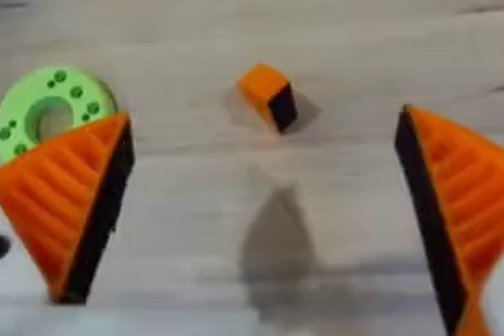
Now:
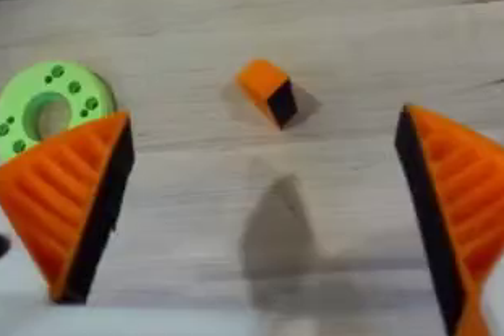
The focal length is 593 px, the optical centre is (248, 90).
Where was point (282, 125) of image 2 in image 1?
[282, 131]
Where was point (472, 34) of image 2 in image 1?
[470, 43]
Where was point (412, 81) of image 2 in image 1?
[411, 88]
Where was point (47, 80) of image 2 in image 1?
[50, 85]
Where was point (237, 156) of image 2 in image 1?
[237, 162]
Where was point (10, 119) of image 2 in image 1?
[12, 123]
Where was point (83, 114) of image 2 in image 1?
[84, 118]
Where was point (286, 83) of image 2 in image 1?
[286, 88]
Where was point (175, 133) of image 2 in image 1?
[176, 139]
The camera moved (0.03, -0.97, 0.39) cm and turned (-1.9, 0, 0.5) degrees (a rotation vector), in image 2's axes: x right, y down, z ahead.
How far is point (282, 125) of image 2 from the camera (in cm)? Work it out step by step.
In image 1: (282, 131)
Lens distortion: small
Without the rotation = (282, 131) rotated by (1.9, 0, -0.5) degrees = (282, 111)
Disparity in y = 111 - 125 = -14 px
Pixels from centre = 111 - 90 = 21 px
Depth = (focal length · move down - pixels from centre · move ahead) / disparity = (593 · (-0.97) - 21 · 0.39) / (-14) = (-575.21 - 8.19) / (-14) = -583.4 / (-14) = 41.7 cm
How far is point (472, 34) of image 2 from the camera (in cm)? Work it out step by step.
In image 1: (470, 43)
Lens distortion: small
Without the rotation = (470, 43) rotated by (1.9, 0, -0.5) degrees = (470, 21)
Disparity in y = 21 - 34 = -13 px
Pixels from centre = 21 - 90 = -69 px
Depth = (focal length · move down - pixels from centre · move ahead) / disparity = (593 · (-0.97) - (-69) · 0.39) / (-13) = (-575.21 - (-26.91)) / (-13) = -548.3 / (-13) = 42.2 cm
